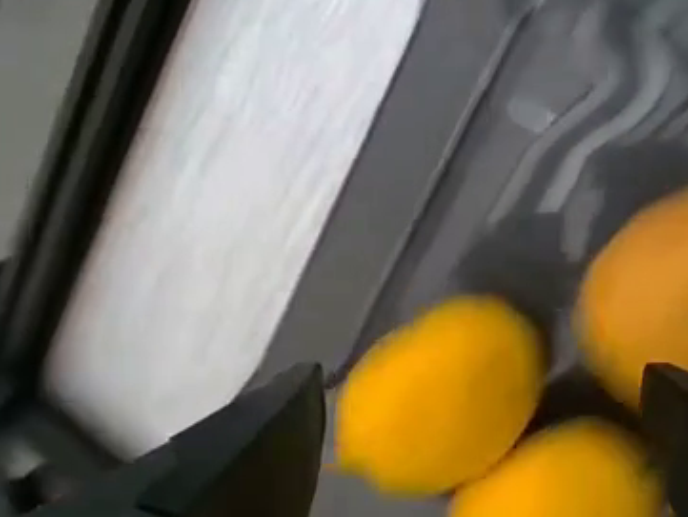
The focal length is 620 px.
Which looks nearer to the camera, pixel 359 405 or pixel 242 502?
pixel 242 502

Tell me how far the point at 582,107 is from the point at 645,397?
11.5 cm

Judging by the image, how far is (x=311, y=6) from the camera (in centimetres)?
22.7

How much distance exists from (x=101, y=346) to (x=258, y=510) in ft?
0.776

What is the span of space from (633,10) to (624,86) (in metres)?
0.022

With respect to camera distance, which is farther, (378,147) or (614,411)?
(378,147)

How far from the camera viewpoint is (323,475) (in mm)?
249

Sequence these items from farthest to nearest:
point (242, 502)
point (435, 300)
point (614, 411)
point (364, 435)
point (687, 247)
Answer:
point (435, 300) → point (614, 411) → point (364, 435) → point (687, 247) → point (242, 502)

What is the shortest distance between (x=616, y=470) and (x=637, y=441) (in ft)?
0.119

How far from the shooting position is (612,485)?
0.526ft

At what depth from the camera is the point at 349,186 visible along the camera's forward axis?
0.229 m

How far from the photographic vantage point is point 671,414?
91 mm

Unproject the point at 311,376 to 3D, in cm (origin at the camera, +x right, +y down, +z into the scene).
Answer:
(-0.5, 1.9, 10.0)

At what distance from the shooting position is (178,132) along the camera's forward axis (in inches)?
10.21

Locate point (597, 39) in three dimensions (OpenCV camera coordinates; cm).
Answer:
(7.8, -6.8, 18.6)

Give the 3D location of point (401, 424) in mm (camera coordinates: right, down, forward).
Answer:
(16, 46, 170)

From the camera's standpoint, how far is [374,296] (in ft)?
0.754

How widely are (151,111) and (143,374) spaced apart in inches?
4.42

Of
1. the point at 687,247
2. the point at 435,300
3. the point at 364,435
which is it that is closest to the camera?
the point at 687,247

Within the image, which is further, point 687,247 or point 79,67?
point 79,67

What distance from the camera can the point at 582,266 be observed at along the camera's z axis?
0.195m

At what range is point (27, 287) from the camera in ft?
0.972

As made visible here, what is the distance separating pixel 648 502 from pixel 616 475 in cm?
1.3
